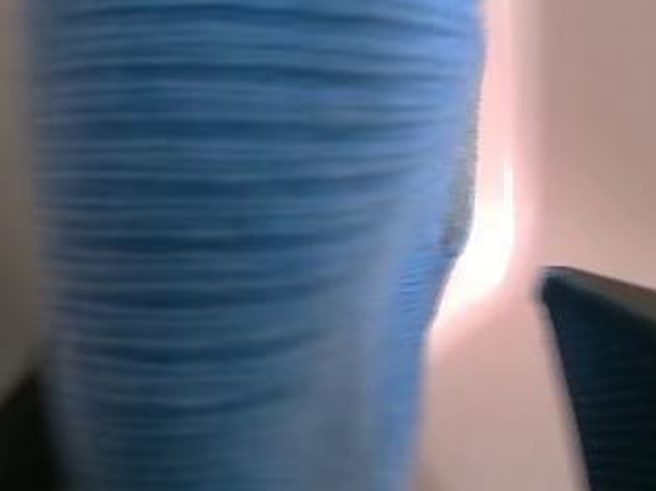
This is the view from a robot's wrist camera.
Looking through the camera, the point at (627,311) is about 8.2 centimeters away.
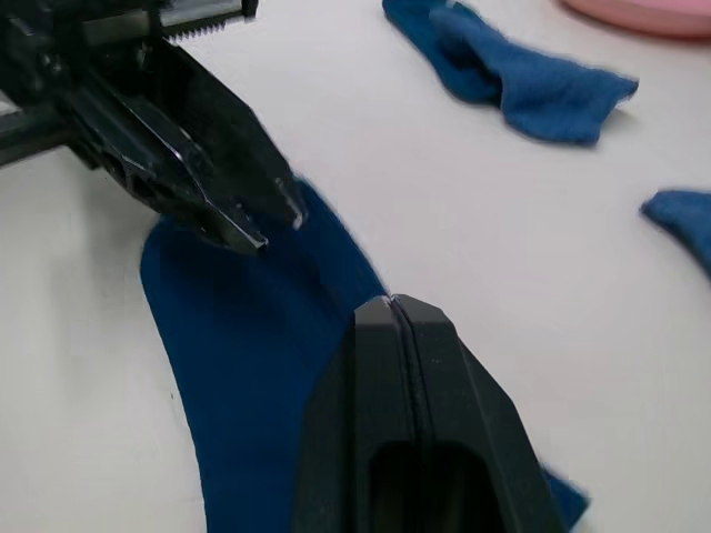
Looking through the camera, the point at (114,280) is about 15.2 centimeters away.
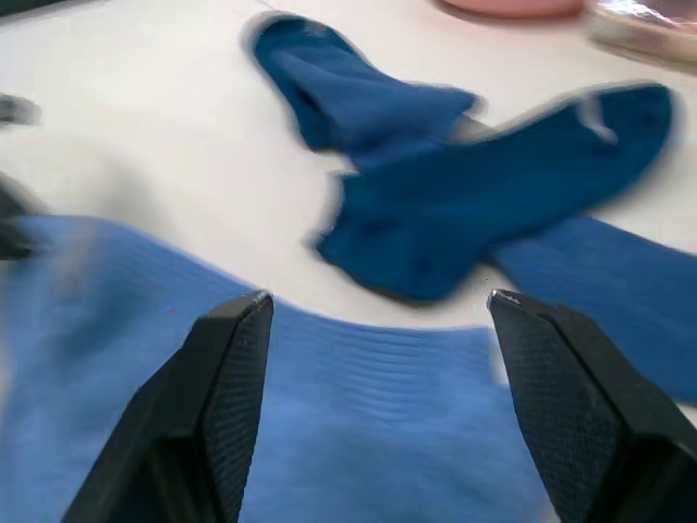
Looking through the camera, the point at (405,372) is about 15.9 centimeters away.
